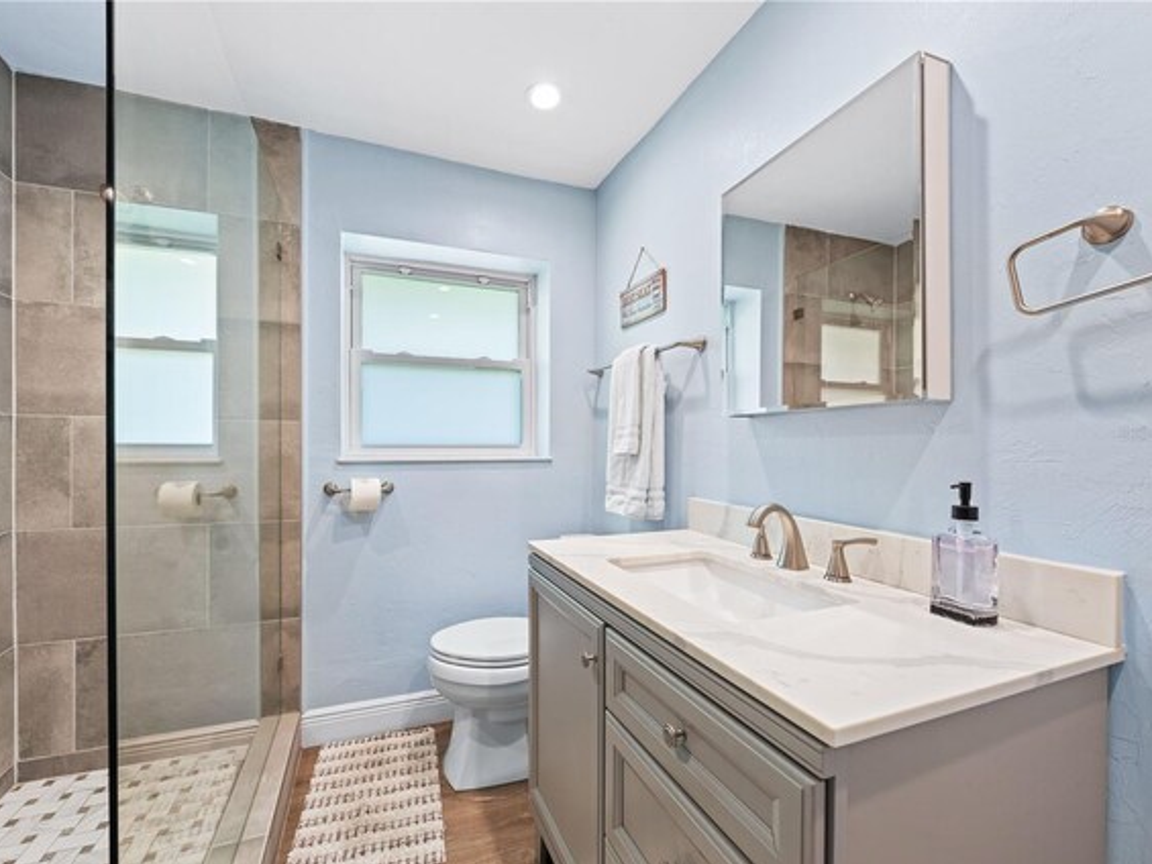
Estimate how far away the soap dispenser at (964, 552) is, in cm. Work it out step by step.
Edge pixels: (964, 480), (964, 622)
Actual size ≈ 21.9 cm
Size in pixels = 622 - 480 = 142 px
Focal length ≈ 510 px
Depth = focal length · actual size / size in pixels = 510 · 21.9 / 142 = 78.7 cm
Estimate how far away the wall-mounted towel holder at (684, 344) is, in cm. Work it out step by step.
Edge pixels: (587, 372), (708, 342)
Actual size ≈ 38.1 cm
Size in pixels = √((708 - 587)² + (372 - 342)²) = 125 px
Depth = focal length · actual size / size in pixels = 510 · 38.1 / 125 = 155.4 cm
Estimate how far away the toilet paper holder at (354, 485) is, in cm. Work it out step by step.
Edge pixels: (322, 488), (395, 487)
Actual size ≈ 26.8 cm
Size in pixels = √((395 - 322)² + (488 - 487)²) = 73 px
Depth = focal length · actual size / size in pixels = 510 · 26.8 / 73 = 187.2 cm
